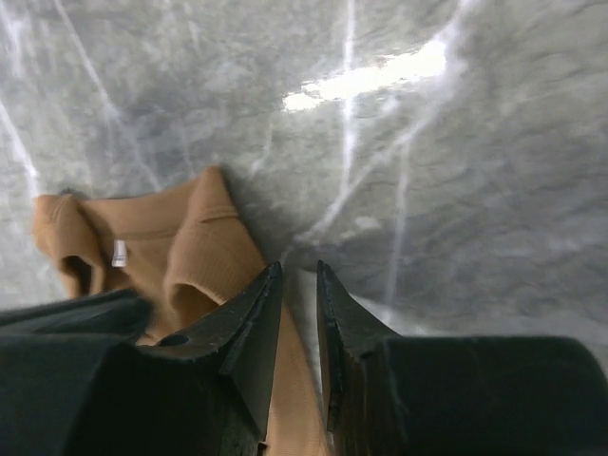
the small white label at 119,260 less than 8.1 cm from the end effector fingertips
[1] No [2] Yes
[1] No
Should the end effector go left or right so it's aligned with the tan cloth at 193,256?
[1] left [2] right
[1] left
